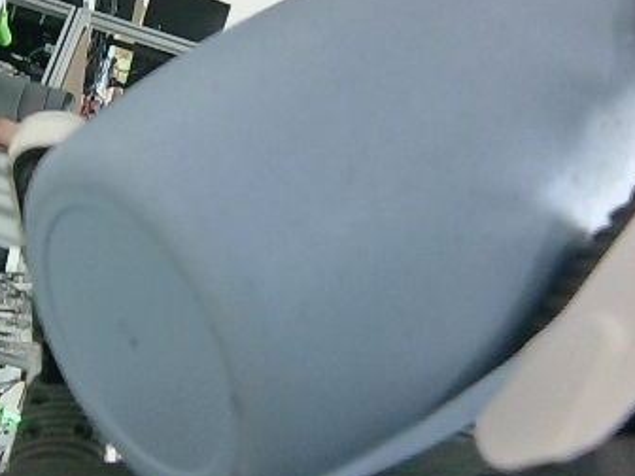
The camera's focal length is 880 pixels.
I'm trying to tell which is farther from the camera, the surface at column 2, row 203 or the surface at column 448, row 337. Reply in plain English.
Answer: The farther one is the surface at column 2, row 203.
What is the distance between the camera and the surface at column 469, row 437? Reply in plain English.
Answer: 12.4cm from the camera.
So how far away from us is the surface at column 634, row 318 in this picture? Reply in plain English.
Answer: Its depth is about 10.4cm.
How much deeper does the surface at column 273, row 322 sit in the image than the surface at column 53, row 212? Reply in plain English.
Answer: It's 2.0cm deeper.
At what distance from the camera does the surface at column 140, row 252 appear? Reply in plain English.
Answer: 12.1cm from the camera.
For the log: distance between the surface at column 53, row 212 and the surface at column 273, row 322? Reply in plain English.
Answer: I get 4.0cm.
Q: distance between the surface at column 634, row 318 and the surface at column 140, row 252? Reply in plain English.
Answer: Roughly 6.3cm.
